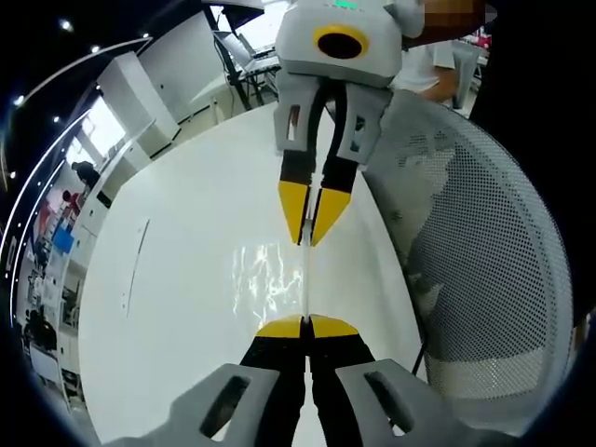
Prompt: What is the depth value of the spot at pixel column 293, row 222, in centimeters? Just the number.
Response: 16.5

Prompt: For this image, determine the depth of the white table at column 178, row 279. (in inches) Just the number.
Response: 12.2

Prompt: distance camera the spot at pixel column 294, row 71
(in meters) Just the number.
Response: 0.106

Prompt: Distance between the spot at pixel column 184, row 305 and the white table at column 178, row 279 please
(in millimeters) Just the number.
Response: 59

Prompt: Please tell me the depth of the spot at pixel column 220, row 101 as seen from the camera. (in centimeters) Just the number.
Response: 230.8

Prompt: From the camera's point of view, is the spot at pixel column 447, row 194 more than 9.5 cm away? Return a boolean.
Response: True

